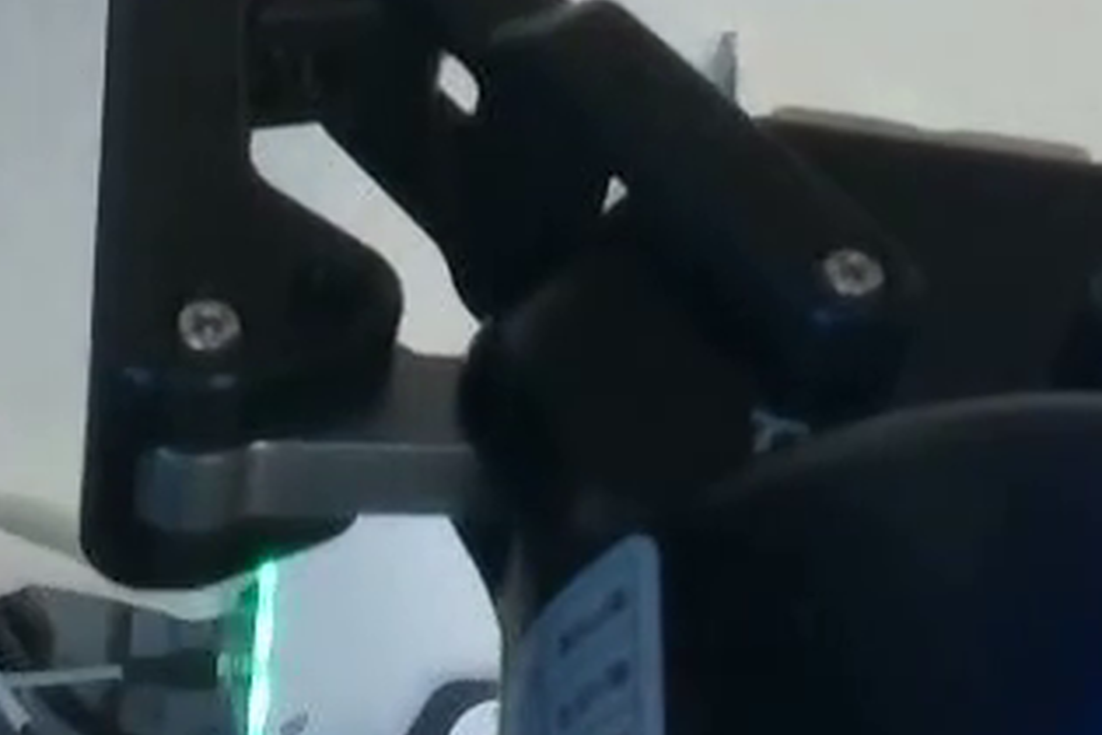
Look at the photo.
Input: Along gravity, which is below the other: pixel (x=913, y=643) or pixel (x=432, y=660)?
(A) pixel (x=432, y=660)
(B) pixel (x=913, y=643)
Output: A
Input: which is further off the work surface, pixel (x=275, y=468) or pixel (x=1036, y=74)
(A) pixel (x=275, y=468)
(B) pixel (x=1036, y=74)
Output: A
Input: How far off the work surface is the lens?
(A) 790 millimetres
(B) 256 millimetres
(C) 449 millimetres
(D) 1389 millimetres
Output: C
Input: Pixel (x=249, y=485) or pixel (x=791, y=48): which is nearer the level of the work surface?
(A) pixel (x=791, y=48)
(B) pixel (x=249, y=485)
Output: A
